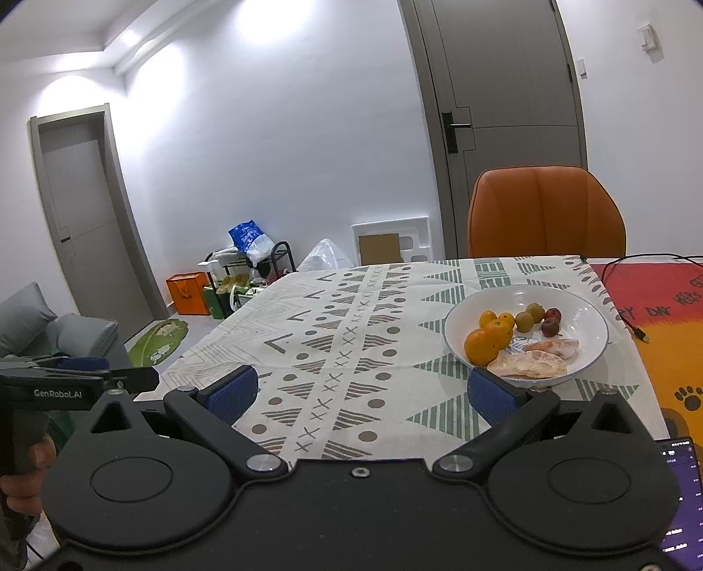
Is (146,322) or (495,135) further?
(146,322)

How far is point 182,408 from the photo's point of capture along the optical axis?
2.86 inches

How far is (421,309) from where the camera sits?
1.655ft

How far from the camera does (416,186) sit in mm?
1776

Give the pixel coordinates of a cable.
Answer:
[633,327]

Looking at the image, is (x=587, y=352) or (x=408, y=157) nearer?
(x=587, y=352)

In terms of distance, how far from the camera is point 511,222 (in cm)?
81.0

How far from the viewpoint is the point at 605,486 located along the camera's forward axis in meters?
0.039

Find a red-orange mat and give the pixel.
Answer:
(659,308)

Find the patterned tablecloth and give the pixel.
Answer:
(343, 325)

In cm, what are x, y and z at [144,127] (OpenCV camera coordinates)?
(-181.8, -136.3, 205.4)

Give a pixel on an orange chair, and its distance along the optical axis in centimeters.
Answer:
(547, 211), 80.5 centimeters

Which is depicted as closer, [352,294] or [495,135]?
[352,294]

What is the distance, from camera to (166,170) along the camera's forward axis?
218.0 centimetres

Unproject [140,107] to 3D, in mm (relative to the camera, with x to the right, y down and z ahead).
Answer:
(-1856, -1539, 1974)

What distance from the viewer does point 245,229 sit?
6.754 feet

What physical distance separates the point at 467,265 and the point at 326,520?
628mm

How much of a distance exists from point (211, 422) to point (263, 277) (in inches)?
85.63

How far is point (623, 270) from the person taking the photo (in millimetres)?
490

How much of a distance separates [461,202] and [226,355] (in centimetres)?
158.9

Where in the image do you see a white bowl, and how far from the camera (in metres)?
(589, 316), 0.345 metres

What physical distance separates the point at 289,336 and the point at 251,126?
1866 millimetres
